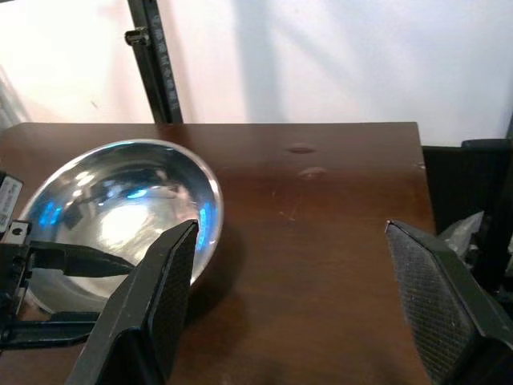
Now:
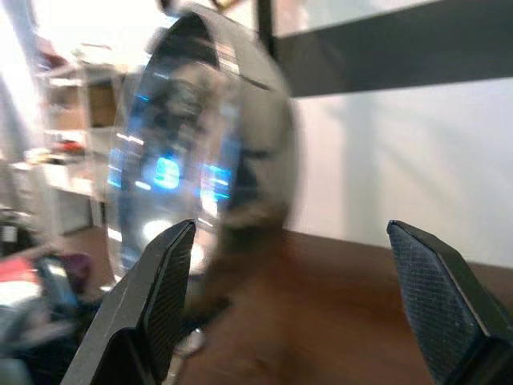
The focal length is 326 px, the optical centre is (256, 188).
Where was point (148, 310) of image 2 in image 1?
on the gripper
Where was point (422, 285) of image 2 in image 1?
on the gripper
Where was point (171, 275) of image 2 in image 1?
on the gripper
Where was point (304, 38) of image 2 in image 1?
out of view
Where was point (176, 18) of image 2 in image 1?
out of view
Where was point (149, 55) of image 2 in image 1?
out of view
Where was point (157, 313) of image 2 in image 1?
on the gripper
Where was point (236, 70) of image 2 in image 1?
out of view
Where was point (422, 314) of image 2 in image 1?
on the gripper
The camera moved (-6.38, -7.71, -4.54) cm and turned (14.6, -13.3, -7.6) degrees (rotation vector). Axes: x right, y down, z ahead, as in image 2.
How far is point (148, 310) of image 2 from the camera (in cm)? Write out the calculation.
Match in image 1: it moves with the camera, so can't triangulate
Depth ≈ 7.0 cm
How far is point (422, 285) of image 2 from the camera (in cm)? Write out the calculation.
Match in image 1: it moves with the camera, so can't triangulate
Depth ≈ 8.8 cm
